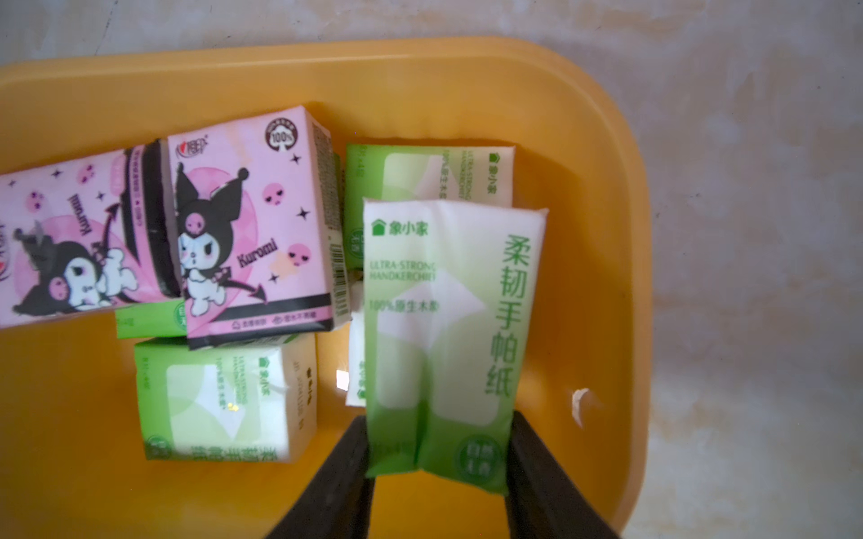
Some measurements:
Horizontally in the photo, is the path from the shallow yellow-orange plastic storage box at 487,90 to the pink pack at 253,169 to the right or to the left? left
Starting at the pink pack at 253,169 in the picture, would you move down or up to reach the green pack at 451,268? down
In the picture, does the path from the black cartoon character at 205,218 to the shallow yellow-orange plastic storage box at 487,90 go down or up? up
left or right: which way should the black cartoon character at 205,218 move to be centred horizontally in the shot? right
